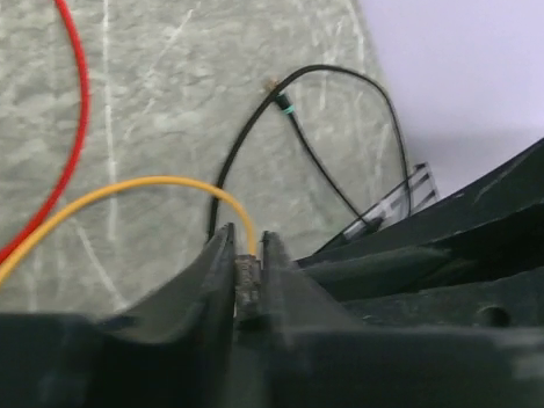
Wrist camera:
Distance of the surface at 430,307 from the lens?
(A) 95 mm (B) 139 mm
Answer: B
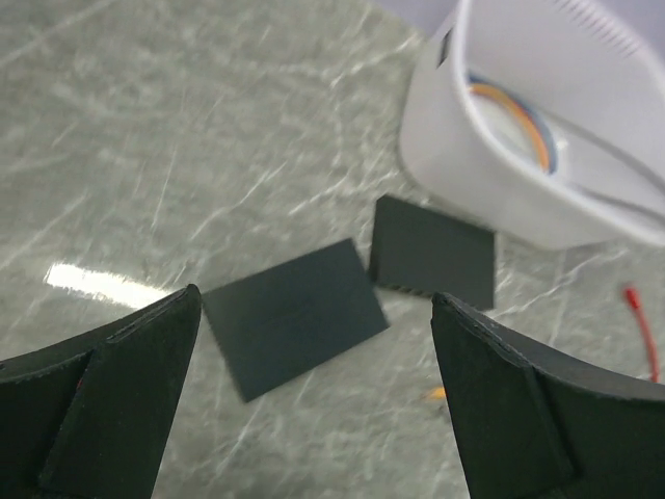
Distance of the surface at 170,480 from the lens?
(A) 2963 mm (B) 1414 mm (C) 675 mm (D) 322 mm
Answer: D
